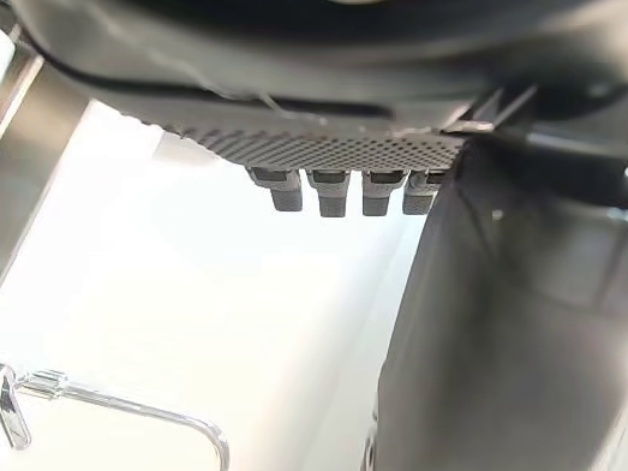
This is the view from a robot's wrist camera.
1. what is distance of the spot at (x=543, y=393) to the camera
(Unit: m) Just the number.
0.048
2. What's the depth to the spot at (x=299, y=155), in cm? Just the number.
7.8
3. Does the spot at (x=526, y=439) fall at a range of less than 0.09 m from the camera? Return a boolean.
True
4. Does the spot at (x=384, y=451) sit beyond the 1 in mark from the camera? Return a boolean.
True
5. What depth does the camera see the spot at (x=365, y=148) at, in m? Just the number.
0.071
